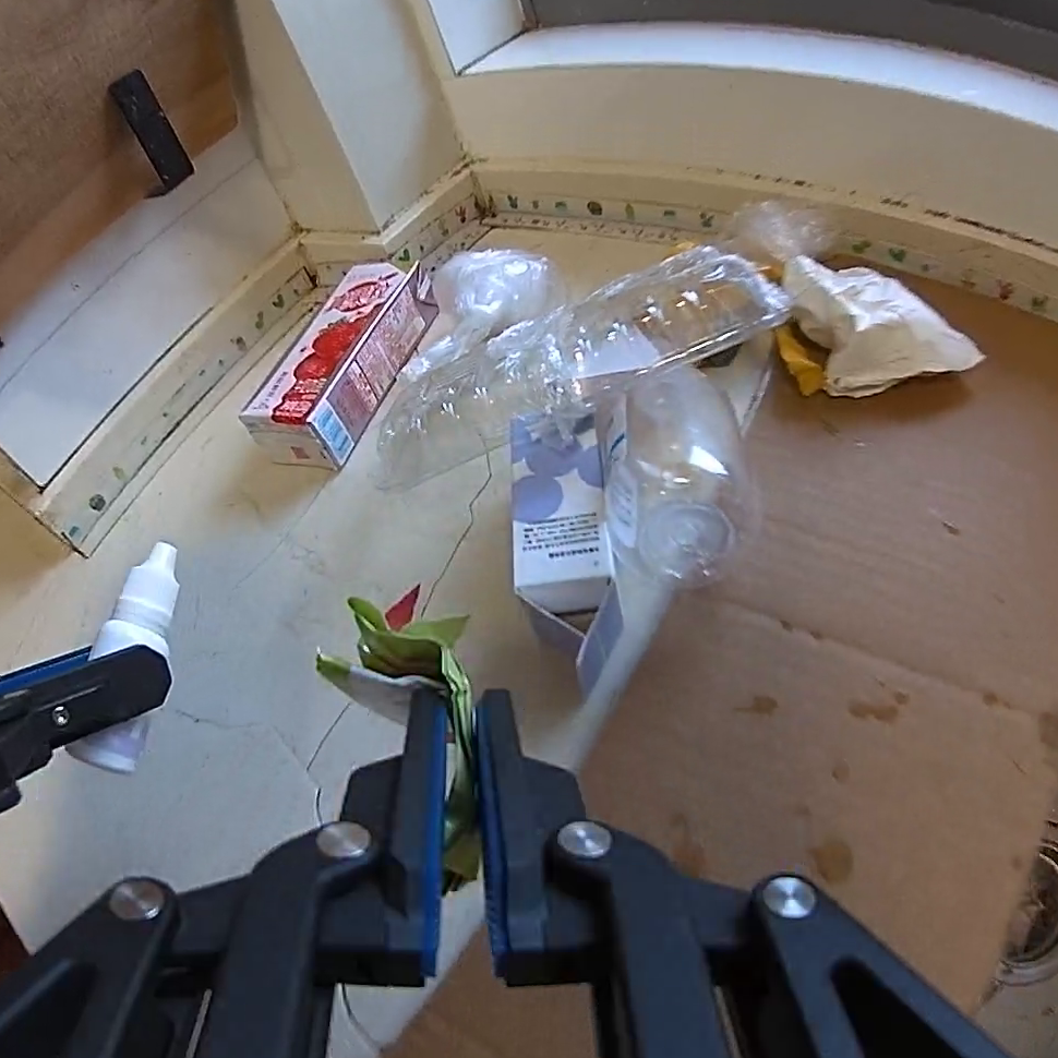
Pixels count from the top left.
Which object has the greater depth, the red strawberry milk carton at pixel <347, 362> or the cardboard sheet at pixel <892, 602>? The red strawberry milk carton.
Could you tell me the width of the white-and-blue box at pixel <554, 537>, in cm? 3.5 centimeters.
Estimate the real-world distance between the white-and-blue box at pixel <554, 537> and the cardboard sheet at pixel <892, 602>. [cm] 12.9 centimeters.
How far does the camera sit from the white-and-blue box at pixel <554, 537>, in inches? 9.3 inches.
